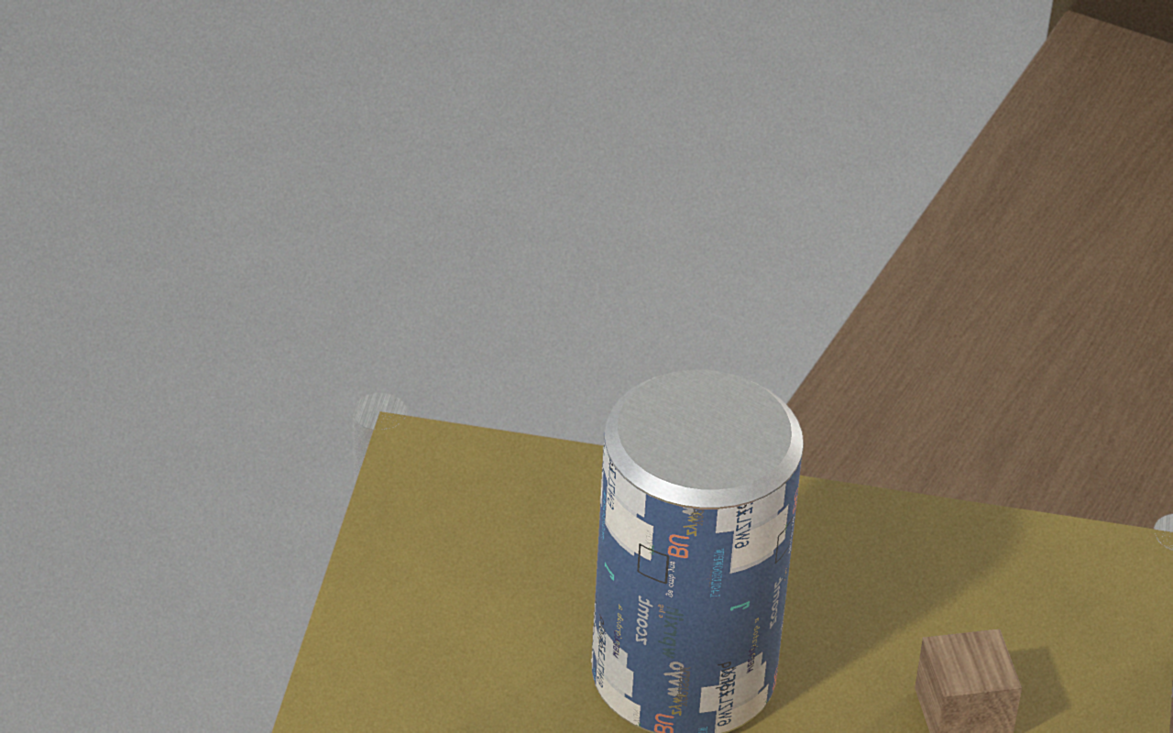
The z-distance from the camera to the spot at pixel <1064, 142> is 200.4 centimeters.
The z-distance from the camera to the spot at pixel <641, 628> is 109.1 centimeters.
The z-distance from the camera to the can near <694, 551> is 105.9 centimeters.
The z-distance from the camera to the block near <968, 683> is 111.3 centimeters.
